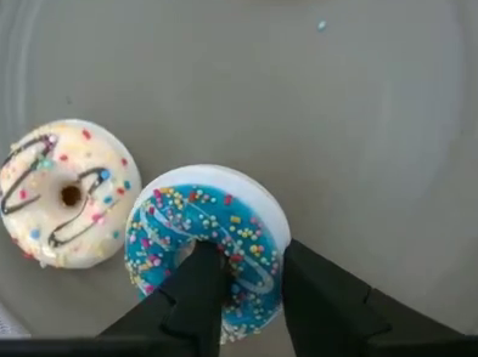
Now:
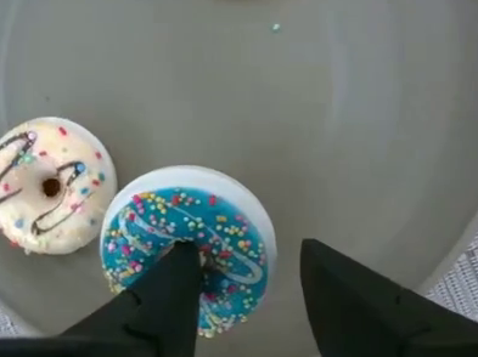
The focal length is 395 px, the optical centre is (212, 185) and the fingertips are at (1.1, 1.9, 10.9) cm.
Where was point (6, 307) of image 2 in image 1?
[17, 324]
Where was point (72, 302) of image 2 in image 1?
[89, 322]
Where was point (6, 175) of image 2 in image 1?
[23, 181]
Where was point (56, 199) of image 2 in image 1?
[76, 209]
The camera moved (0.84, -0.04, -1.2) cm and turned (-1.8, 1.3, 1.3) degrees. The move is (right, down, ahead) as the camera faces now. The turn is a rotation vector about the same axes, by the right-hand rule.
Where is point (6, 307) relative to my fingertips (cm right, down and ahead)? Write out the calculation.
In image 1: (17, 324)
Lens distortion: small
With the camera's turn undone = (17, 324) rotated by (1.8, -1.3, -1.3) degrees = (11, 316)
Disparity in y = 316 - 307 = 9 px, too small to triangulate
Depth ≈ 13.5 cm
Right of the camera = (x - centre x) · depth / focal length = (6 - 212) · 13.5 / 395 = -7.0 cm
Down from the camera = (y - centre y) · depth / focal length = (307 - 185) · 13.5 / 395 = 4.2 cm
Offset = (right, down, depth) - fingertips = (-7.0, 4.2, 13.5) - (1.1, 1.9, 10.9) = (-8.1, 2.3, 2.6) cm
Between the fingers? no
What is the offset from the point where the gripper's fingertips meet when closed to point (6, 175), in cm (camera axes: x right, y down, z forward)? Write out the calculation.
In image 1: (23, 181)
Lens distortion: small
With the camera's turn undone = (23, 181) rotated by (1.8, -1.3, -1.3) degrees = (12, 173)
Disparity in x = 12 - 6 = 6 px, too small to triangulate
Depth ≈ 13.8 cm
Right of the camera = (x - centre x) · depth / focal length = (6 - 212) · 13.8 / 395 = -7.2 cm
Down from the camera = (y - centre y) · depth / focal length = (175 - 185) · 13.8 / 395 = -0.3 cm
Offset = (right, down, depth) - fingertips = (-7.2, -0.3, 13.8) - (1.1, 1.9, 10.9) = (-8.3, -2.2, 2.9) cm
Between the fingers? no
